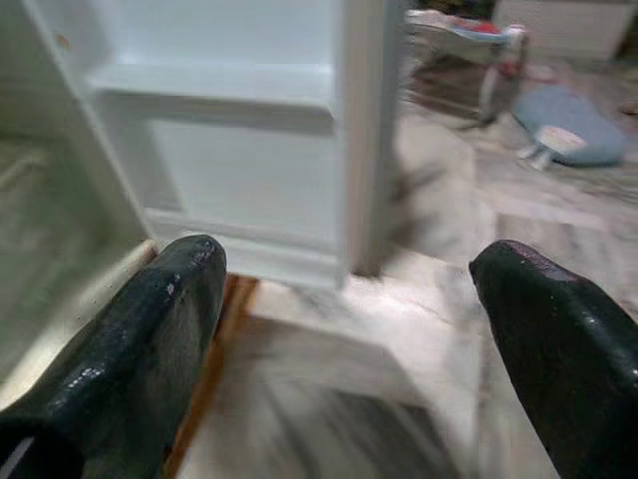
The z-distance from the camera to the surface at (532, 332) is eight centimetres.
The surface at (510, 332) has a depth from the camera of nine centimetres.
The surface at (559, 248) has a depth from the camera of one hundred twelve centimetres.
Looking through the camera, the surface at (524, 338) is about eight centimetres away.
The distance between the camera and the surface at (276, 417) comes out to eighty-three centimetres.
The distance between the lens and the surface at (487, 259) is ten centimetres.
